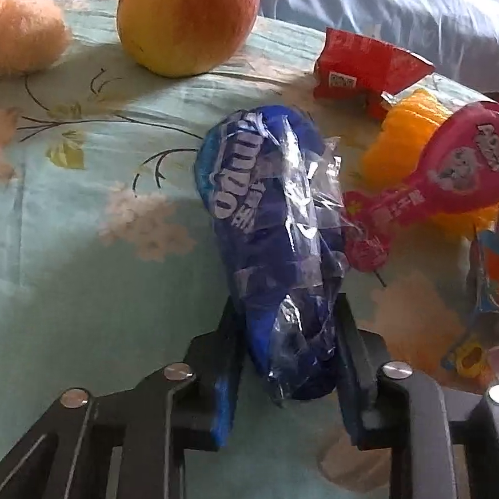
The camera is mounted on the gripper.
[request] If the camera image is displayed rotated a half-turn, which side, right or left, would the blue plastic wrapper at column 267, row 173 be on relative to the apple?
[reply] Left.
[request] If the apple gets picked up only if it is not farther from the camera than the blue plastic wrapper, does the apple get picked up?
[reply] No.
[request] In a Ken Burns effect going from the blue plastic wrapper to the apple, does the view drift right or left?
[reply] Left.
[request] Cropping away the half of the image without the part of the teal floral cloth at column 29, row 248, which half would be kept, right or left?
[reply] Left.
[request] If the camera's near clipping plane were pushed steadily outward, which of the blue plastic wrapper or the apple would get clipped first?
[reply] The blue plastic wrapper.
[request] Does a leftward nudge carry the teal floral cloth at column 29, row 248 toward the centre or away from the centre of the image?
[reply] Away from the centre.
